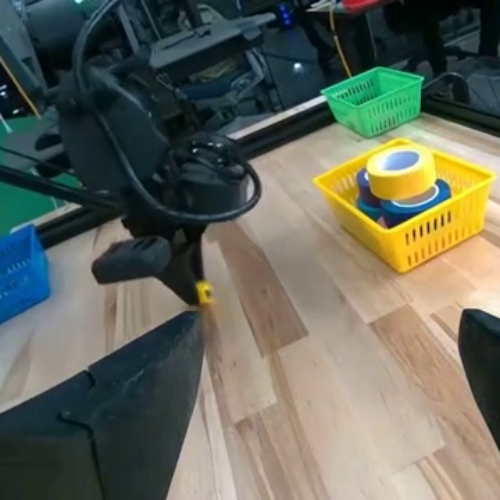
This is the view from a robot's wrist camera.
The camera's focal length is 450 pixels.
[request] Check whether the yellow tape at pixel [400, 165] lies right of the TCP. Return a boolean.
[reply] true
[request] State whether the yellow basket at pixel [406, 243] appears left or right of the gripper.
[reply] right
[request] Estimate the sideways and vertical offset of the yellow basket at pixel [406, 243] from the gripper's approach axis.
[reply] right by 8.1 cm / down by 7.0 cm
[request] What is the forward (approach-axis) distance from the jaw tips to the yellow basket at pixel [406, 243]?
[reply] approx. 25.6 cm
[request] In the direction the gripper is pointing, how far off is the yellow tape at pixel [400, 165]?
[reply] approx. 32.3 cm
